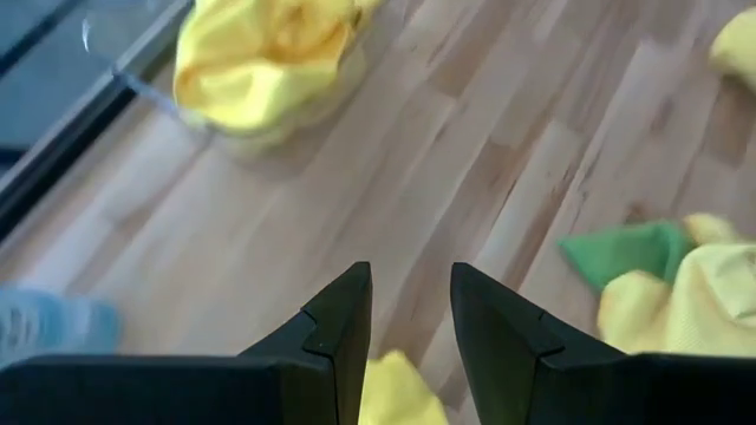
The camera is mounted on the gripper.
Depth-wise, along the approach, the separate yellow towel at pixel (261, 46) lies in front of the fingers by 0.23 m.
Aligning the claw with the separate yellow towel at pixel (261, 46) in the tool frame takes 0.11 m left and 0.08 m up.
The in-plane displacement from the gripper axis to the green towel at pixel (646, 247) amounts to 0.22 m right and 0.08 m down.
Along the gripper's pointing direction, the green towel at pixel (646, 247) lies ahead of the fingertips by 0.20 m.
